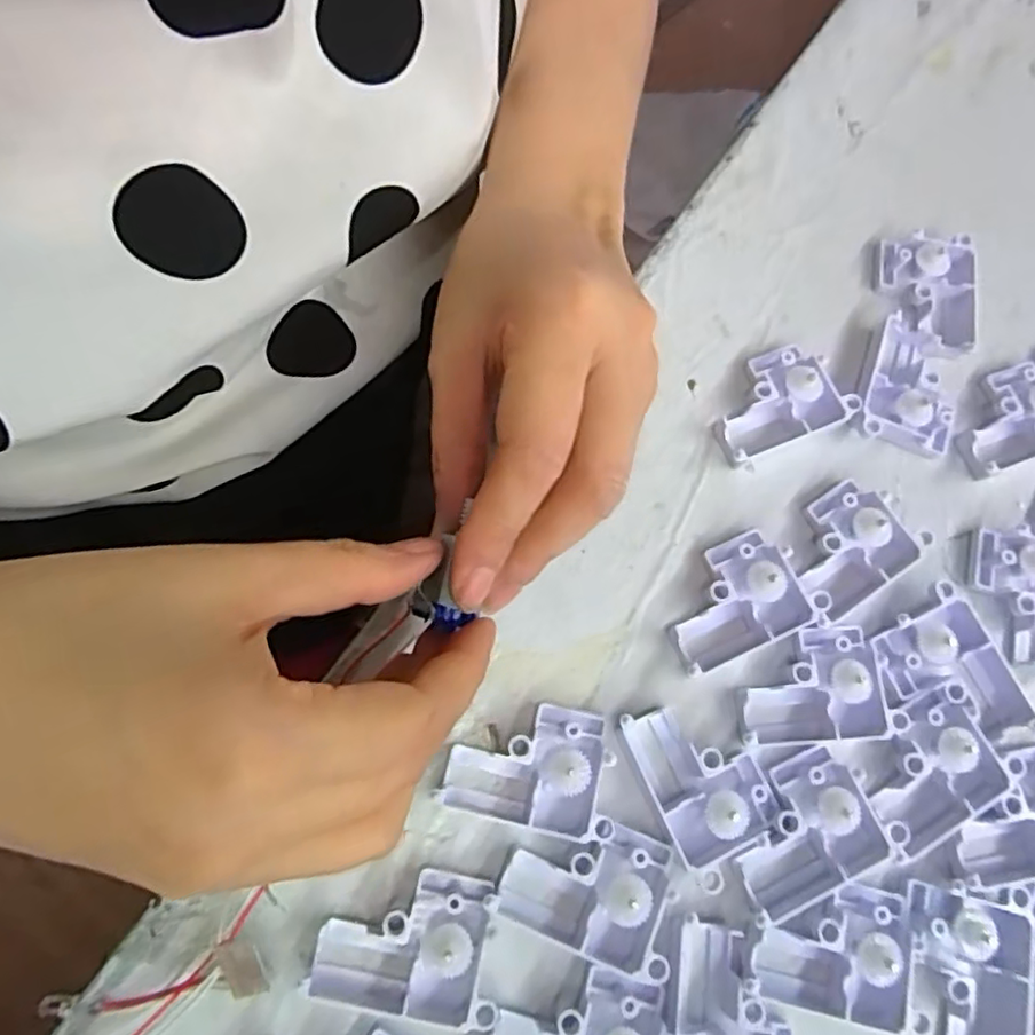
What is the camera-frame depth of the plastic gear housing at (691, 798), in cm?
21.9
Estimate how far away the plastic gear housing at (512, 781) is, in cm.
21.9
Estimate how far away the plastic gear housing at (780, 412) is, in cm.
26.1
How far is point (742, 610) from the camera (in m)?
0.231
